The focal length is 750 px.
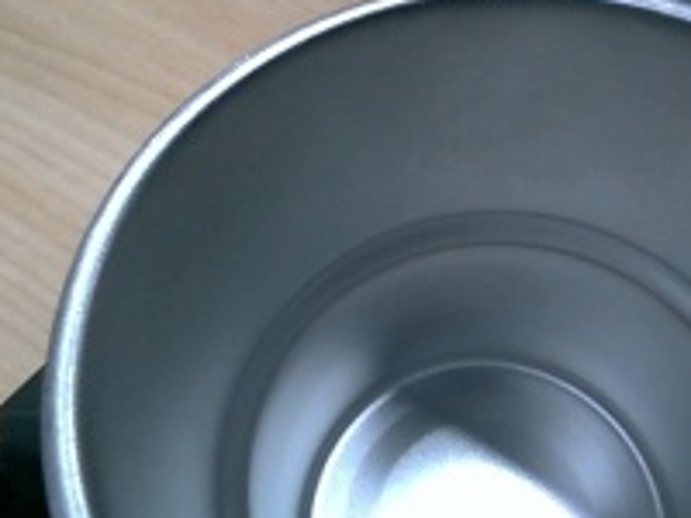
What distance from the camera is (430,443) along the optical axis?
12.6cm

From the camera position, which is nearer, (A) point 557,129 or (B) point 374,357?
(A) point 557,129

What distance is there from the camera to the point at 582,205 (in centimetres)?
9.0

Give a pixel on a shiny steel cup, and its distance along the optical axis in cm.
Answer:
(557, 347), 11.6 cm

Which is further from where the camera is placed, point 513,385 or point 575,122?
point 513,385

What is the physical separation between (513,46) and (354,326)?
1.83 inches

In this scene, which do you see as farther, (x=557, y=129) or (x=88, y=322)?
(x=557, y=129)

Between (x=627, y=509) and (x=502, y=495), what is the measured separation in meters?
0.020

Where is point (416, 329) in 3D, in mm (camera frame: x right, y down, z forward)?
(11, 11, 116)

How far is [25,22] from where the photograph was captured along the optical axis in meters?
0.258

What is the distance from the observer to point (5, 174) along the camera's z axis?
0.221 metres

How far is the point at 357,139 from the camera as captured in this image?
8.2 cm

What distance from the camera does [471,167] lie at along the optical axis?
3.51 inches

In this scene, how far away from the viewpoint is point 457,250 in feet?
0.331

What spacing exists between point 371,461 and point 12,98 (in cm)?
17.3

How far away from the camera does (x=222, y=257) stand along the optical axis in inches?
3.02

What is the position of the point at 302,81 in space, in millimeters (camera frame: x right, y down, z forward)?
(-4, -17, 73)

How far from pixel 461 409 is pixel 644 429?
3.1cm
